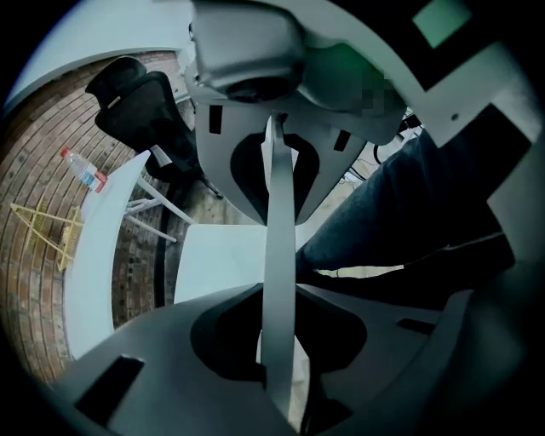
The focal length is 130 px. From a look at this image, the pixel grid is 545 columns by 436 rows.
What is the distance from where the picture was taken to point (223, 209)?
1.075 metres

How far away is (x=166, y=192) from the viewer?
106.4 centimetres

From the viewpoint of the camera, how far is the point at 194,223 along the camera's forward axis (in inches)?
30.50

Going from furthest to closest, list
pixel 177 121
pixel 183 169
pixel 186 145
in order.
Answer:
pixel 183 169 > pixel 186 145 > pixel 177 121

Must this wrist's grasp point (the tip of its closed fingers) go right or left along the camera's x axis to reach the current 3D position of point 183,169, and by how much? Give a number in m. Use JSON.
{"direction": "left", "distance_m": 0.629}

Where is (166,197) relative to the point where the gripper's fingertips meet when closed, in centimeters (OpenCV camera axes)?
(-108.6, -28.9, 95.3)

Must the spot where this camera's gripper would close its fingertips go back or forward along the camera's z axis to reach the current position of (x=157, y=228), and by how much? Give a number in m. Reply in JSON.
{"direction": "forward", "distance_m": 0.793}

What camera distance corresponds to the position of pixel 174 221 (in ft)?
3.407

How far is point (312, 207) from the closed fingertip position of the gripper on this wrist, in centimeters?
6.8

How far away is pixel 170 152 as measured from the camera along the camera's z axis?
24.86 inches

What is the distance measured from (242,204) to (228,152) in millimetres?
46

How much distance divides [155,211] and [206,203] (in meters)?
0.474

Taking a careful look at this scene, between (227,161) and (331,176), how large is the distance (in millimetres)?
67

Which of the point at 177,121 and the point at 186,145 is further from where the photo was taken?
the point at 186,145

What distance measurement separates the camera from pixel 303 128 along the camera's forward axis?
0.055 metres

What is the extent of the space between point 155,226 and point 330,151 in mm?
1340

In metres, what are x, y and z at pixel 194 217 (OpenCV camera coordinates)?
(-0.716, -0.027, 1.054)

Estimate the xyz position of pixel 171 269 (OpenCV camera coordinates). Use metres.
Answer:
(-0.839, 0.400, 0.856)

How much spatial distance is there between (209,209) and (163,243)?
52.1cm

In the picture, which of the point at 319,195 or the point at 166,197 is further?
the point at 166,197

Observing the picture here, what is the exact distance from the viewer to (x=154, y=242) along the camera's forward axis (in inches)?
32.69

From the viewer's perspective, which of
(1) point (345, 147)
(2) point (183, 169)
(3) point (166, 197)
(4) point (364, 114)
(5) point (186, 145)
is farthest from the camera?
(3) point (166, 197)

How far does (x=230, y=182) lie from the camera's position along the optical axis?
8.9cm

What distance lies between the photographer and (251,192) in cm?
9.8

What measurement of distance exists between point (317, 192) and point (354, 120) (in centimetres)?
5.2

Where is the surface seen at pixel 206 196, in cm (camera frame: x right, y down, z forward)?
(-64.9, -23.3, 114.3)

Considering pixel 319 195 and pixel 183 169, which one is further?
pixel 183 169
